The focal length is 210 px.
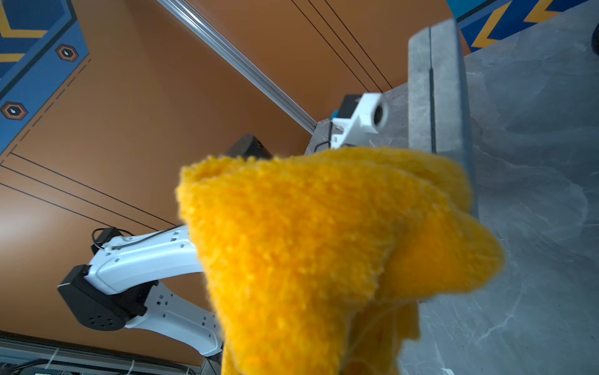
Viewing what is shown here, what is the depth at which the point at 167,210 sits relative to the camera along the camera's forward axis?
0.721m

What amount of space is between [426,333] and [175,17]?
1.053 meters

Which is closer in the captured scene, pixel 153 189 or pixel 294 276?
pixel 294 276

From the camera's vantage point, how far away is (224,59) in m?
0.819

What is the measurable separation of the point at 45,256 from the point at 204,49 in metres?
0.768

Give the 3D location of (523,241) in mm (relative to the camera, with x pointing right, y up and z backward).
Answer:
(301, -71, -274)

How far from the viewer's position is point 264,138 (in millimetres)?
896

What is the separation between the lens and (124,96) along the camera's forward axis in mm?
662

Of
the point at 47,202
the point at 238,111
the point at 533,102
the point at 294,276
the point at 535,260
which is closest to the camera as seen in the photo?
the point at 294,276

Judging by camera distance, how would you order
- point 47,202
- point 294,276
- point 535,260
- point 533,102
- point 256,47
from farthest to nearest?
point 256,47
point 47,202
point 533,102
point 535,260
point 294,276

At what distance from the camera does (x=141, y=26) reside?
0.686 m

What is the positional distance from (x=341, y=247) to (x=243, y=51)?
92.5cm

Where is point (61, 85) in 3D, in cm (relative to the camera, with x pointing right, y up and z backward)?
(-65.3, 25.7, -58.8)

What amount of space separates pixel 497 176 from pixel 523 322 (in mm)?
190

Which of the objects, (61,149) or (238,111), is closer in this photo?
(61,149)

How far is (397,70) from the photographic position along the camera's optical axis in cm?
61.1

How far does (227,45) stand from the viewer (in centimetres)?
79.6

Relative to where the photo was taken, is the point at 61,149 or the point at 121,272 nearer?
the point at 121,272

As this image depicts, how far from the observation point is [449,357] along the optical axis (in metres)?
0.277

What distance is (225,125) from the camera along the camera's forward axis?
820 millimetres

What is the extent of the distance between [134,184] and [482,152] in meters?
0.896

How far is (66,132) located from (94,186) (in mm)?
154

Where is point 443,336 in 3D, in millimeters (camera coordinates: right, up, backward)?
(209, -199, -291)
